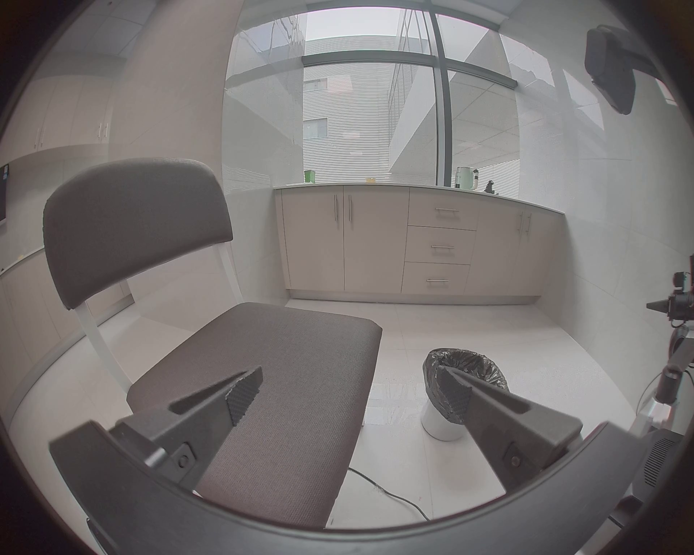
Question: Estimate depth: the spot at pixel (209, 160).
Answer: It's about 53.3 centimeters away.

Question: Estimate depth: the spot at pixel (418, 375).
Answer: It's about 73.1 centimeters away.

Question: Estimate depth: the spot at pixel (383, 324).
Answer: It's about 108.8 centimeters away.

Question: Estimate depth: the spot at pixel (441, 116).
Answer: It's about 109.0 centimeters away.

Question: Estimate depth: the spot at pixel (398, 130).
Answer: It's about 126.9 centimeters away.

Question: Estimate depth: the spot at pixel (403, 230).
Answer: It's about 105.3 centimeters away.

